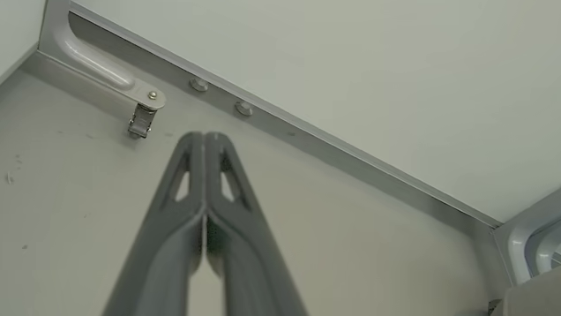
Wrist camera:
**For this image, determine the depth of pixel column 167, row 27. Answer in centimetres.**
Estimated at 65.0 centimetres.

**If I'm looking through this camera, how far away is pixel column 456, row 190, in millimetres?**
Somewhere near 863 millimetres.

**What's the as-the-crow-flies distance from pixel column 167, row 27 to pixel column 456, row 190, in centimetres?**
Around 58.9 centimetres, point to point.

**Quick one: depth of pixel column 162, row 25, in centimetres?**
That's 64.8 centimetres.

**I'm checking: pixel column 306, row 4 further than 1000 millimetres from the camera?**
no

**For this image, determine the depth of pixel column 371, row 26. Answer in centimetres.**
Roughly 64.3 centimetres from the viewpoint.

